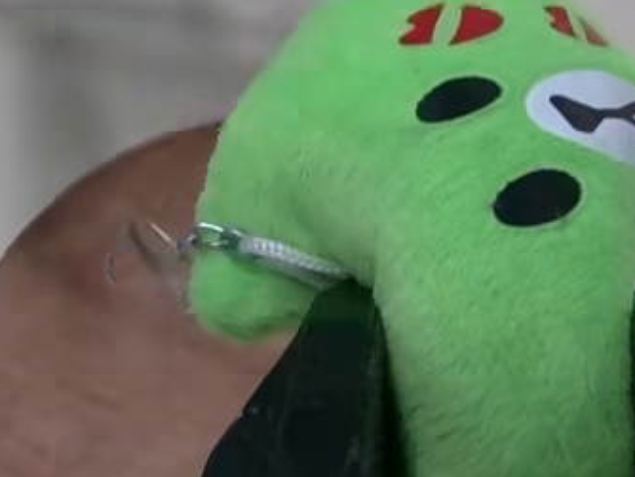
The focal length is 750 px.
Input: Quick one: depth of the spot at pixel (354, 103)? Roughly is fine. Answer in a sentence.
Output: The spot at pixel (354, 103) sits 10 centimeters from the camera.
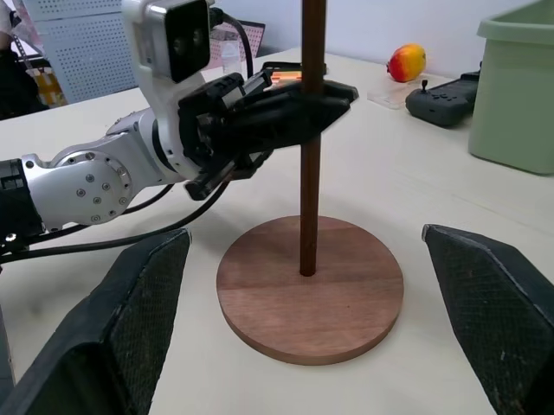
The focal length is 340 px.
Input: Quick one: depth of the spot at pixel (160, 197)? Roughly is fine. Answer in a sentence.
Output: The spot at pixel (160, 197) sits 35 centimeters from the camera.
